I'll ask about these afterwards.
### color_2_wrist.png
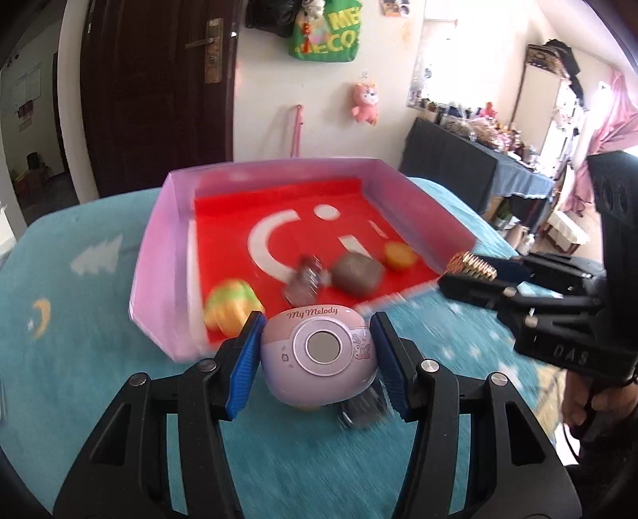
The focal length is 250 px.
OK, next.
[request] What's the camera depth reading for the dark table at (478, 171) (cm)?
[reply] 97.0 cm.
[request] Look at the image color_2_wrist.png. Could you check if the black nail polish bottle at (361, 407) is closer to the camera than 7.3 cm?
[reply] No.
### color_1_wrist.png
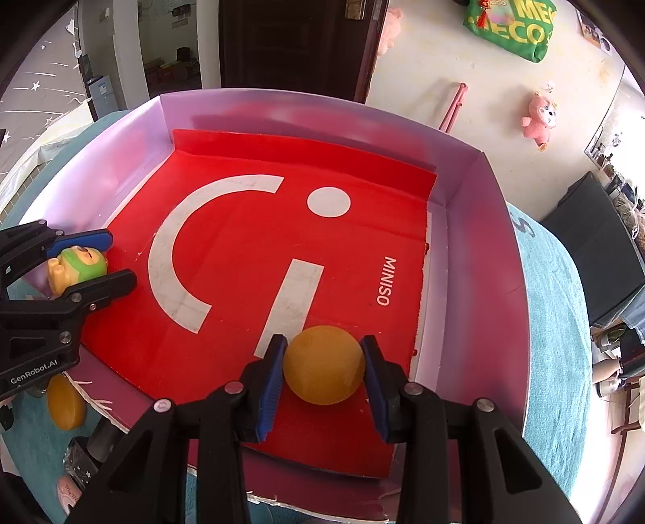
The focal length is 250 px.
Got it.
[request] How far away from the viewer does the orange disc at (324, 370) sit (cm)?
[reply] 10.1 cm.
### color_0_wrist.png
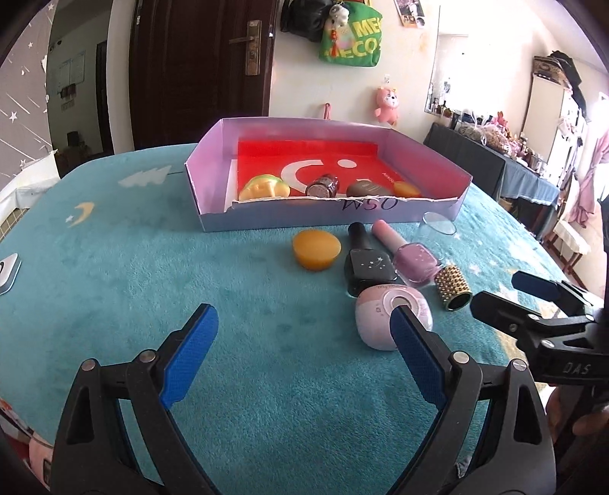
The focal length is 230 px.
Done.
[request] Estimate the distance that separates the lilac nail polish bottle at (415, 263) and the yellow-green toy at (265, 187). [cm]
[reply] 14.1 cm.
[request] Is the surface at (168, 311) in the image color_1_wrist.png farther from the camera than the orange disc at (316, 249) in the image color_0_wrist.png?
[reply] No.
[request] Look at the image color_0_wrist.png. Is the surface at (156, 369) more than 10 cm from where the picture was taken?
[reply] No.
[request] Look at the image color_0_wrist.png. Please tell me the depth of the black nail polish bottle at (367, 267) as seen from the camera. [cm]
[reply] 16.0 cm.
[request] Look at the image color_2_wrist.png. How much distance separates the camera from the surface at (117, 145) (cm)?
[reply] 74.8 cm.
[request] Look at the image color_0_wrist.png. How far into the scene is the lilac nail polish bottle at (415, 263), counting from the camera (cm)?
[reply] 17.0 cm.
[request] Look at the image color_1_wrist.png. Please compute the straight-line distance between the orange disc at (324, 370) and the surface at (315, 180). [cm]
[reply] 14.6 cm.
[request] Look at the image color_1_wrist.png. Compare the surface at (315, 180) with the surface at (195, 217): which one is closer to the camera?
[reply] The surface at (195, 217).
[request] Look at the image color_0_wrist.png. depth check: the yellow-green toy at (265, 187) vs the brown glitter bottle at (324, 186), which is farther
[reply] The brown glitter bottle.
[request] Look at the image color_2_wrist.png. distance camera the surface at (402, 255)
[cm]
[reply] 26.2 cm.
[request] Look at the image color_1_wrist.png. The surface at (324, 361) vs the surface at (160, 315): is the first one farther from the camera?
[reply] No.
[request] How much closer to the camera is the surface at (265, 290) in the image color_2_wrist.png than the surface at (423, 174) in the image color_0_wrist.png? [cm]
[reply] 9.2 cm.
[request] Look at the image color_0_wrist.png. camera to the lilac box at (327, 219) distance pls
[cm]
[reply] 21.8 cm.
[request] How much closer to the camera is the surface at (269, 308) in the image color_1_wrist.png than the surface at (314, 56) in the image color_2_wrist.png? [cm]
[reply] 69.4 cm.
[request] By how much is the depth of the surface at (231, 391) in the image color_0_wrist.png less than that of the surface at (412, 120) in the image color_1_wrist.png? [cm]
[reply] 4.0 cm.
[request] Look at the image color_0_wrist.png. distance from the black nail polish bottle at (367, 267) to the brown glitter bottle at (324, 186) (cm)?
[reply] 10.7 cm.
